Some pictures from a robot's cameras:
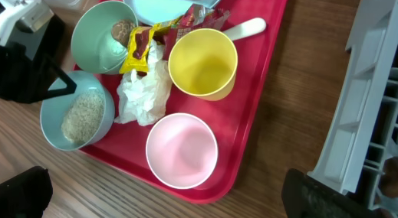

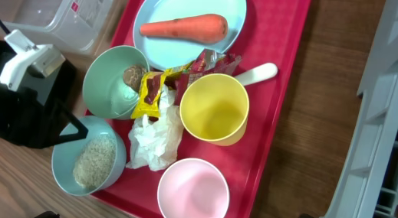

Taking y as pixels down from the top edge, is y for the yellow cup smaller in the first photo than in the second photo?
yes
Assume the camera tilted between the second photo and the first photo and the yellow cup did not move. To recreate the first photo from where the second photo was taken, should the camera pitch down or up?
down
